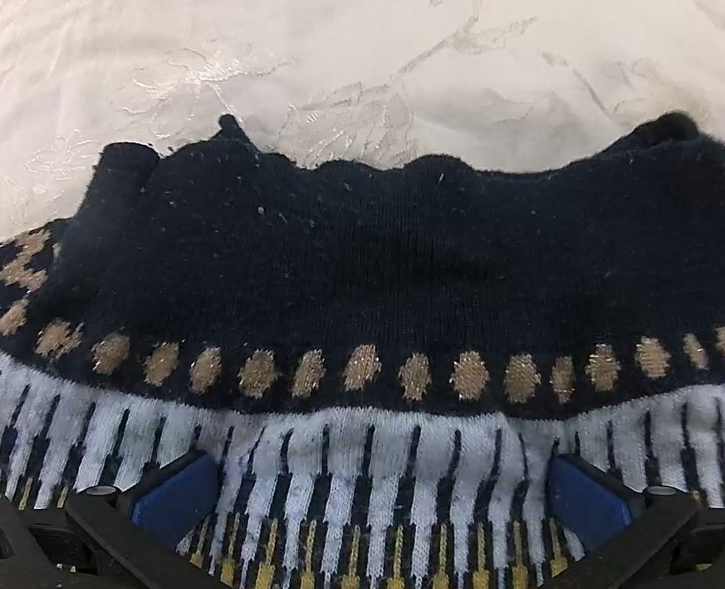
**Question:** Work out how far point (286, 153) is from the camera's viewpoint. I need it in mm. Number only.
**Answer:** 186

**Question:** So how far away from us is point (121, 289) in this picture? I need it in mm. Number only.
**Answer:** 141

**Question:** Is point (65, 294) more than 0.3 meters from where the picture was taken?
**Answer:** No.

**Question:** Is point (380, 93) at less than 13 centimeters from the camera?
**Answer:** No.

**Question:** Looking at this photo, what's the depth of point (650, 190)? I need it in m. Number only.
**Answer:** 0.147

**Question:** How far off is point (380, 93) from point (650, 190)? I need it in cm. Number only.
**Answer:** 10.9

